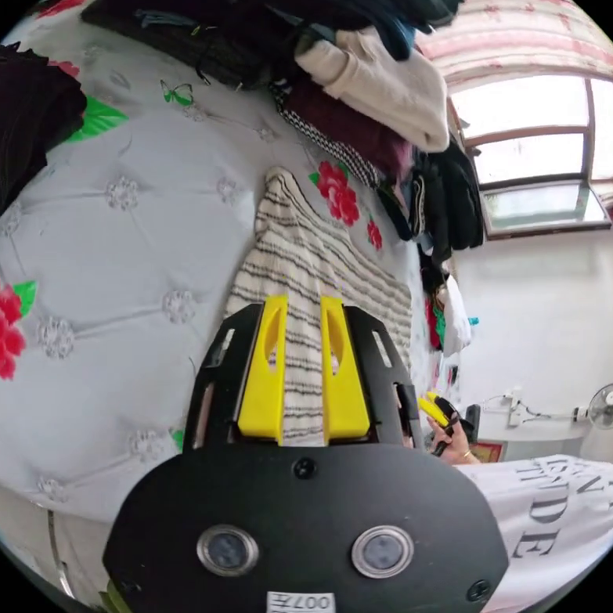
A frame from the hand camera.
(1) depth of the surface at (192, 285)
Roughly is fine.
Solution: 7 inches
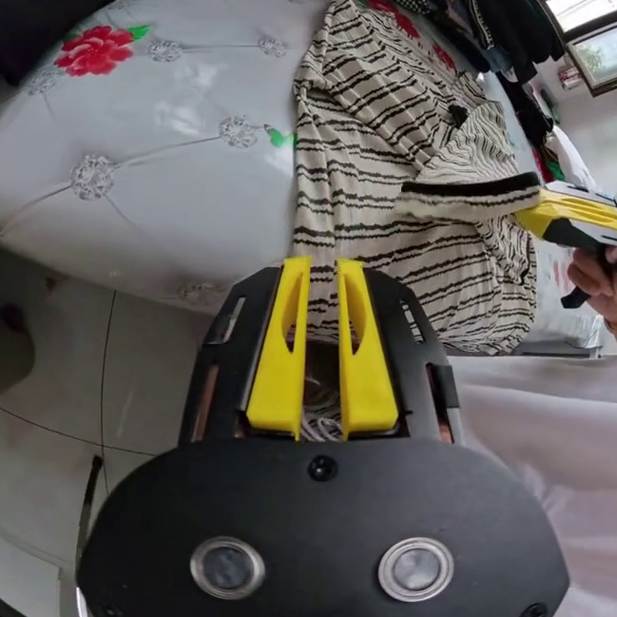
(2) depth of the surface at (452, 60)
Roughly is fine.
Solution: 14 inches
